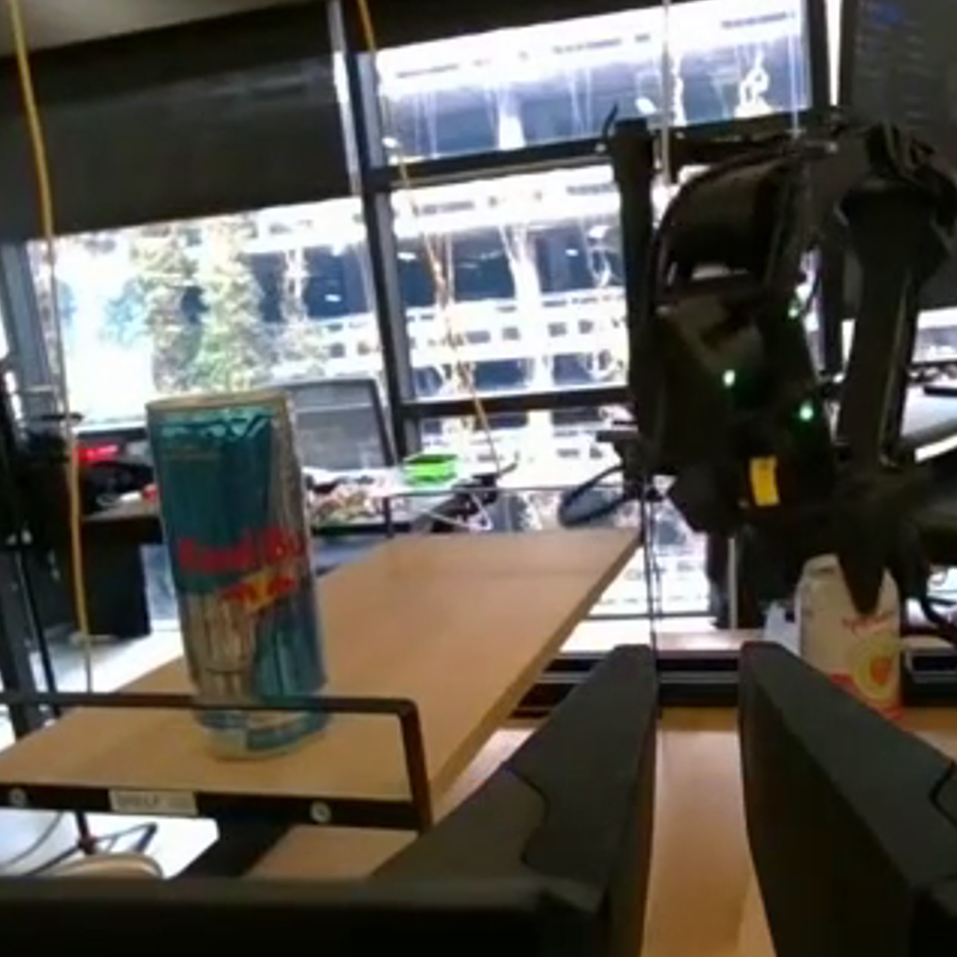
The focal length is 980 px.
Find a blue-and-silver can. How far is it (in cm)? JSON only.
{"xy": [239, 576], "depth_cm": 35.3}
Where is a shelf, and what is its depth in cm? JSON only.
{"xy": [380, 639], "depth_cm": 49.4}
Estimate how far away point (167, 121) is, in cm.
332.9
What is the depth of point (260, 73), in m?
3.255
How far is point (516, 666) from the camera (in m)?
0.446
